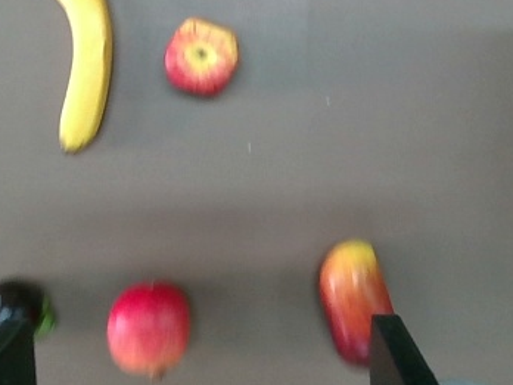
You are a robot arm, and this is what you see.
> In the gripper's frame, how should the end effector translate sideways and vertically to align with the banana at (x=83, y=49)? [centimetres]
left by 13.5 / up by 8.9
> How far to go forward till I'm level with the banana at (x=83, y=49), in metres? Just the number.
0.365
